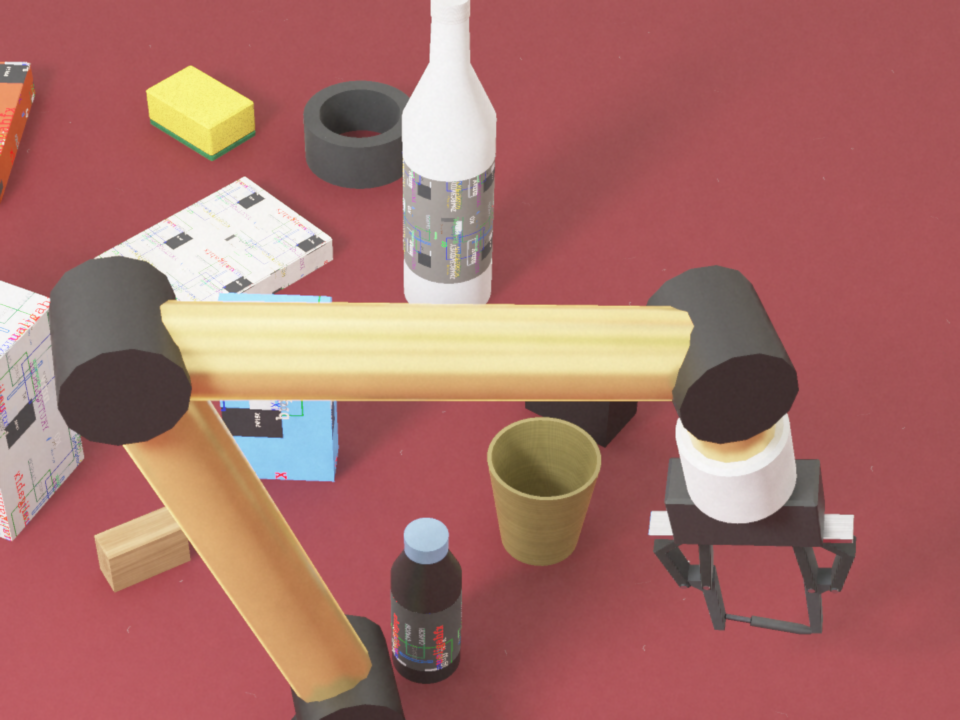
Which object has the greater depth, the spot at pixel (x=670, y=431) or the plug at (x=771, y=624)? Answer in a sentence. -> Of the spot at pixel (x=670, y=431) and the plug at (x=771, y=624), the one farther from the camera is the spot at pixel (x=670, y=431).
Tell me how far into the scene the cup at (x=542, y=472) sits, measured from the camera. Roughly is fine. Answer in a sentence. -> In camera coordinates, the cup at (x=542, y=472) has a depth of 1.5 m.
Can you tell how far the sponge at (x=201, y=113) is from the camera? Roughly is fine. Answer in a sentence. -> Looking through the camera, the sponge at (x=201, y=113) is about 1.8 m away.
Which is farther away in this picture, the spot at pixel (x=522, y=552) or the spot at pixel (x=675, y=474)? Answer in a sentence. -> As for the spot at pixel (x=522, y=552) and the spot at pixel (x=675, y=474), the farther away is the spot at pixel (x=522, y=552).
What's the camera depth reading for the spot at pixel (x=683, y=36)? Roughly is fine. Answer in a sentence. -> The distance from the camera to the spot at pixel (x=683, y=36) is 2.0 m.
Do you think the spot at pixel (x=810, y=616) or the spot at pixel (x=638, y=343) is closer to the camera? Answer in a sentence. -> Comparing the spot at pixel (x=810, y=616) with the spot at pixel (x=638, y=343), the nearer to the camera is the spot at pixel (x=638, y=343).
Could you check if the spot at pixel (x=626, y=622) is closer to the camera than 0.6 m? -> Nope
